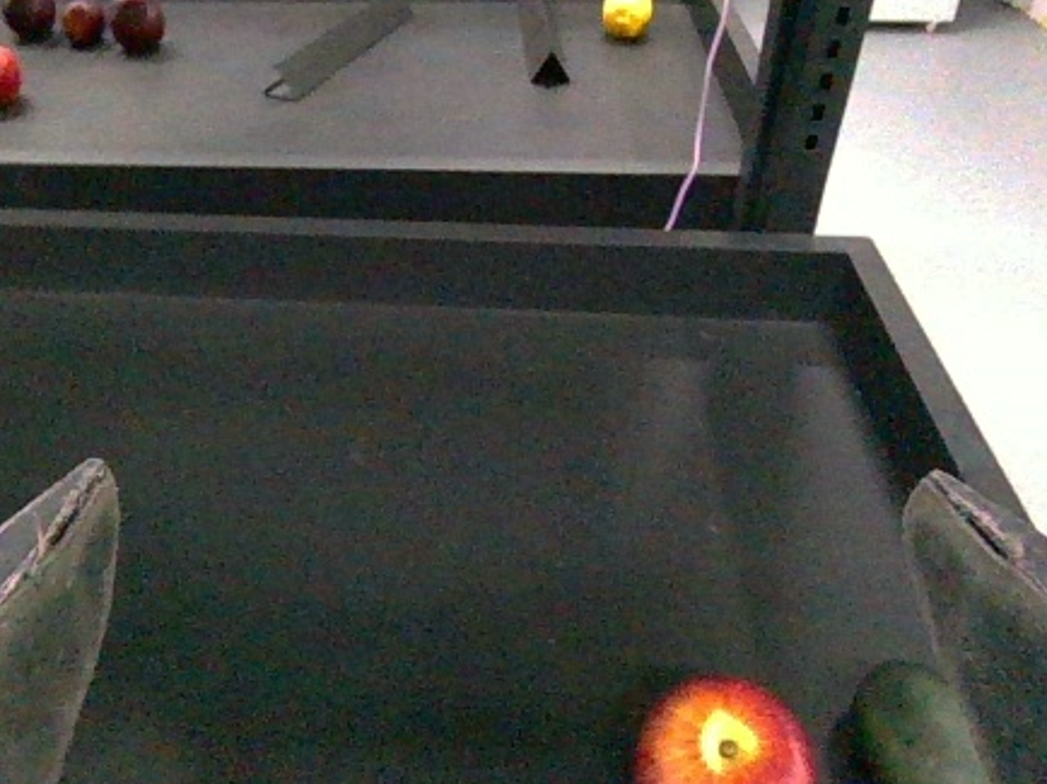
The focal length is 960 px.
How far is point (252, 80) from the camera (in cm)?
121.6
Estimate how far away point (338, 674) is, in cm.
53.3
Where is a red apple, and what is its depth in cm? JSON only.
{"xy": [724, 756], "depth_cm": 42.3}
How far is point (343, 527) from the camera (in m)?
0.619
